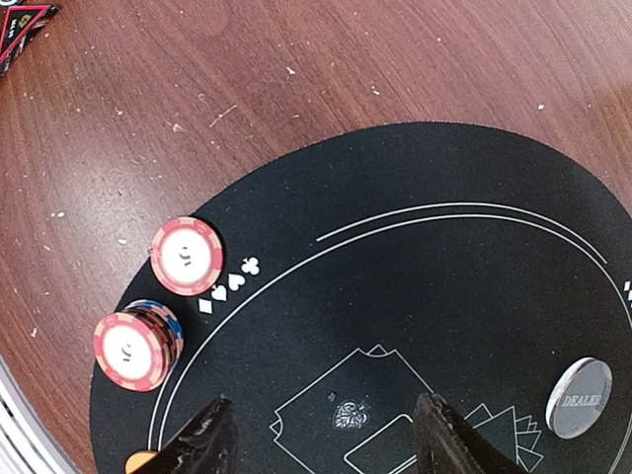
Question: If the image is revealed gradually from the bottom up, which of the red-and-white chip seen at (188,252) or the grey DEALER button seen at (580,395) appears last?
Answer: the red-and-white chip

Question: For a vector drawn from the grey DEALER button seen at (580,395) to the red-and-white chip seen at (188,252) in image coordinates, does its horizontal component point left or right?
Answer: left

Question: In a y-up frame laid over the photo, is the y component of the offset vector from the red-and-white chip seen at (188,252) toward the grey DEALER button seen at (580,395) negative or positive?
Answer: negative

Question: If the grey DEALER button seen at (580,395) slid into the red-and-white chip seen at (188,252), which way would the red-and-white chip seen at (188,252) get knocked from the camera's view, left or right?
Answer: left

